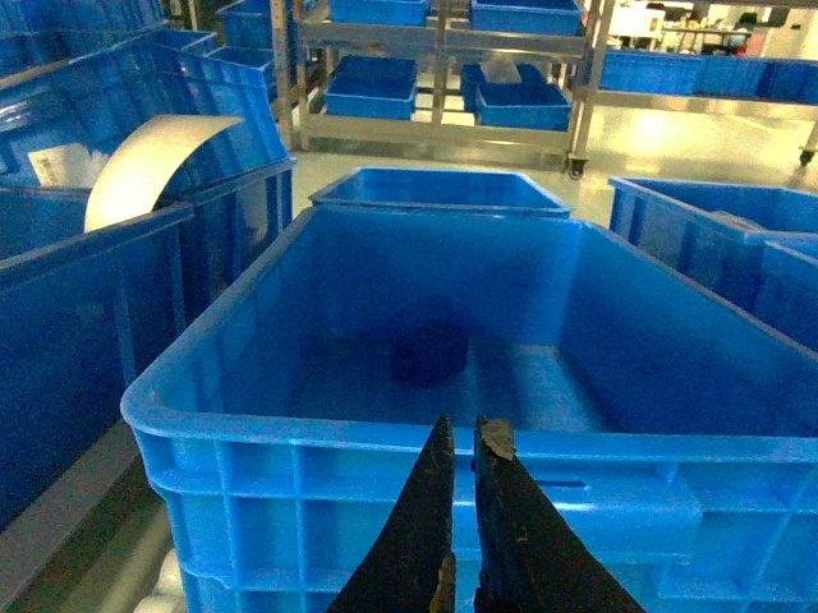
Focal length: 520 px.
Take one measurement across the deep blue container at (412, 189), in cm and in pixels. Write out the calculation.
Physical span ≈ 31.3 cm
Edges: (328, 186), (554, 196)
Span in pixels = √((554 − 328)² + (196 − 186)²) = 226 px
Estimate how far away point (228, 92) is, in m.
0.738
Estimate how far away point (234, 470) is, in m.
0.184
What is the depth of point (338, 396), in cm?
50.0
